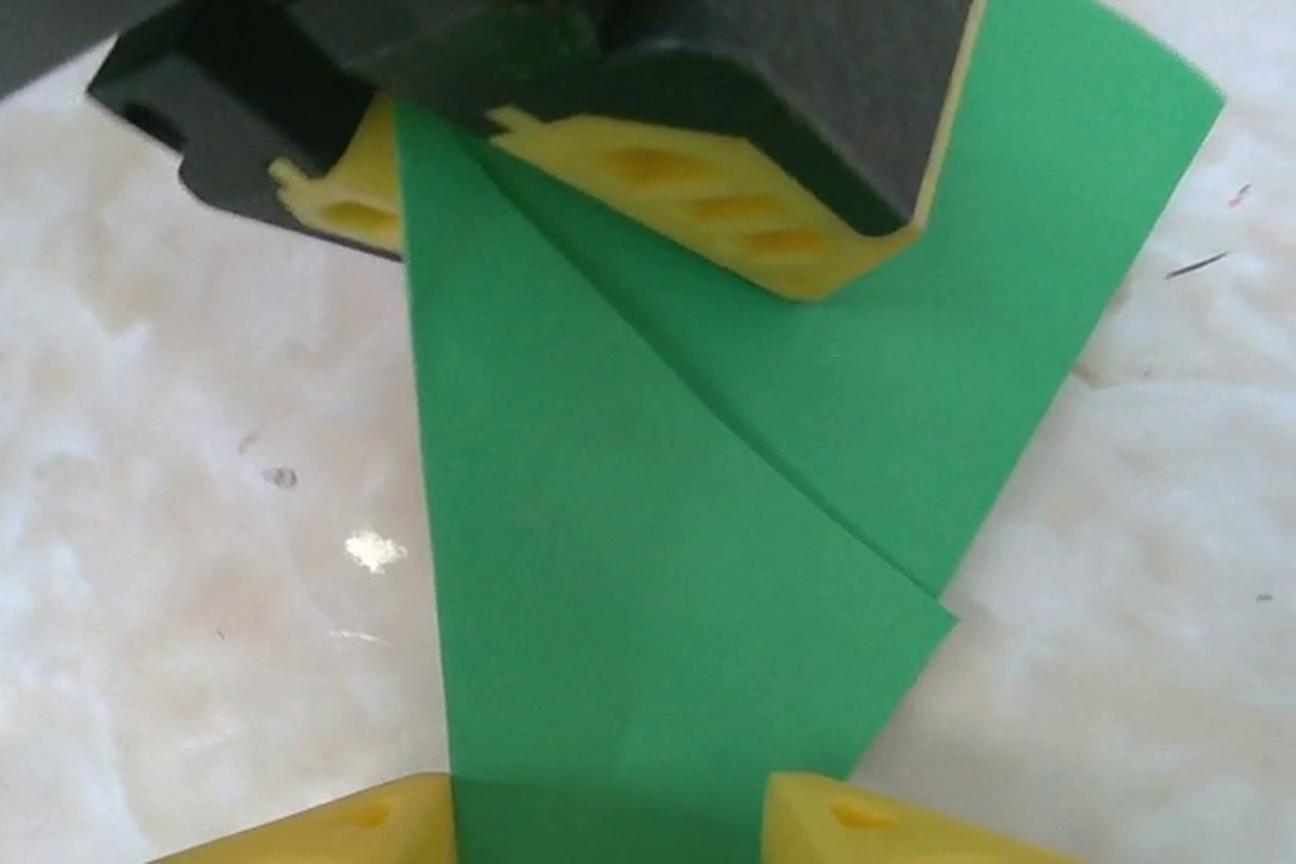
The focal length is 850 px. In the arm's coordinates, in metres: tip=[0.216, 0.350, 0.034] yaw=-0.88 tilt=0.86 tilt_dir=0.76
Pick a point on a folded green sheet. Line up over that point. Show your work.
Folded green sheet: pixel (632, 615)
Spot straight below the gripper: (622, 819)
Offset right in the image ≈ 0.003 m
Offset up in the image ≈ 0.024 m
Image right, in the arm's axes = (cos(yaw), sin(yaw)) = (cos(-0.88), sin(-0.88)) = (0.637, -0.771)
Image up, in the arm's axes = (-sin(yaw), cos(yaw)) = (0.771, 0.637)
Move = offset right × image right + offset up × image up = 0.003 × (0.637, -0.771) + 0.024 × (0.771, 0.637) = (0.020, 0.013) m
Target = tip + move = (0.216, 0.350) + (0.020, 0.013) = (0.236, 0.363) m
Length of the move = √(0.020² + 0.013²) = 0.024 m
Lined up already (within 0.02 m)? 0.024 ≥ 0.02, so no
